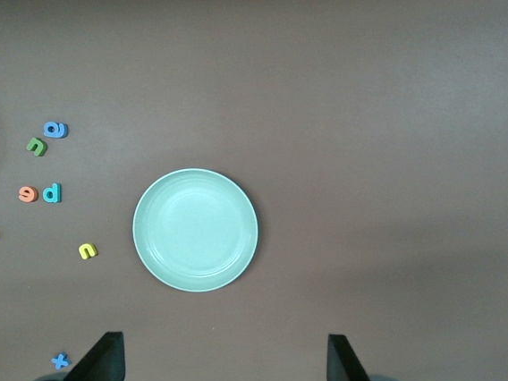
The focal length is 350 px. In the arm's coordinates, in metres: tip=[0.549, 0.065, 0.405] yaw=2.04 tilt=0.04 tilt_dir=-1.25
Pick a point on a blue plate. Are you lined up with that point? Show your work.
Blue plate: at (194, 225)
Going straight down, the gripper lands at: (251, 226)
Offset right in the image: about -0.094 m
Offset up in the image: about 0.001 m
Image right, in the arm's axes = (cos(yaw), sin(yaw)) = (cos(2.04), sin(2.04)) = (-0.452, 0.892)
Image up, in the arm's axes = (-sin(yaw), cos(yaw)) = (-0.892, -0.452)
Move = offset right * image right + offset up * image up = -0.094 * (-0.452, 0.892) + 0.001 * (-0.892, -0.452) = (0.042, -0.084) m
Goal = tip + move = (0.549, 0.065) + (0.042, -0.084) = (0.591, -0.019) m
Length of the move = sqrt(0.042^2 + (-0.084)^2) = 0.094 m
Lined up (within 0.02 m)? 0.094 >= 0.02, so no
